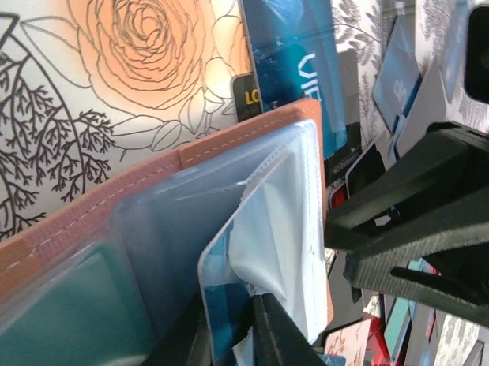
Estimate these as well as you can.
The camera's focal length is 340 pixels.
Input: Spin the picture half a turn in its own plane. Which side of the blue credit card at (x=289, y=24) is the blue VIP card at (x=452, y=62) on then, right or left?
Output: Left.
Input: If the image were rotated 180 degrees in its own plane, which side of the blue credit card at (x=289, y=24) would the blue VIP card at (x=452, y=62) be on, right or left?
Output: Left.
Input: Suppose both were swapped for identical balls at the same spots. Which ball would appear larger, the blue VIP card at (x=452, y=62) or the blue credit card at (x=289, y=24)?
Output: The blue credit card.
